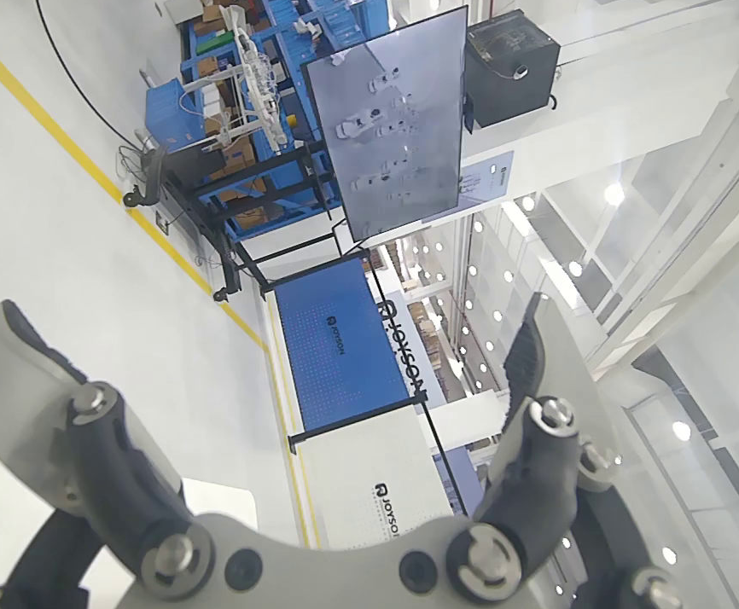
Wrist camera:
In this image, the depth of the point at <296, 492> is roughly 3.05 metres.
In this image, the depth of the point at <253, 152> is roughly 2.72 metres.
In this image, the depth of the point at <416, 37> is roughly 1.78 metres.
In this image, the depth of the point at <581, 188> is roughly 4.61 metres.
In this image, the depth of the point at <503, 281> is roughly 6.32 metres.
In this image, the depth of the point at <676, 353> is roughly 4.40 metres.
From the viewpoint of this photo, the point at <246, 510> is 0.80 metres away.
